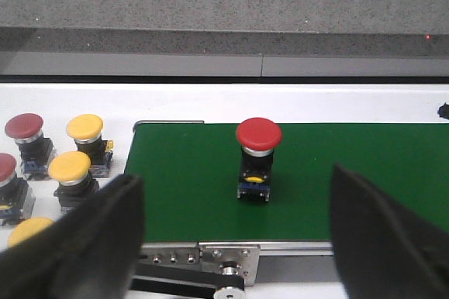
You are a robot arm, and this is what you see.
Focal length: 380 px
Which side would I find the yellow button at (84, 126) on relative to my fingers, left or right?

Left.

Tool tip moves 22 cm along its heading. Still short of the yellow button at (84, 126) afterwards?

Yes.

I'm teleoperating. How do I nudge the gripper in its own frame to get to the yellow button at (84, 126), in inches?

6.3 in to the left, 3.6 in down and 11.4 in forward.

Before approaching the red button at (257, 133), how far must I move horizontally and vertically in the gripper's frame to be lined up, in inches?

0.8 in to the right and 2.3 in down.

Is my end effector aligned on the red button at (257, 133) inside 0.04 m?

No.

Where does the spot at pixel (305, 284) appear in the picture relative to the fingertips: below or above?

Below.

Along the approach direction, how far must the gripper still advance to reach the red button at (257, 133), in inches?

7.6 in.

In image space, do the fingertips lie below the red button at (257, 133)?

Yes.

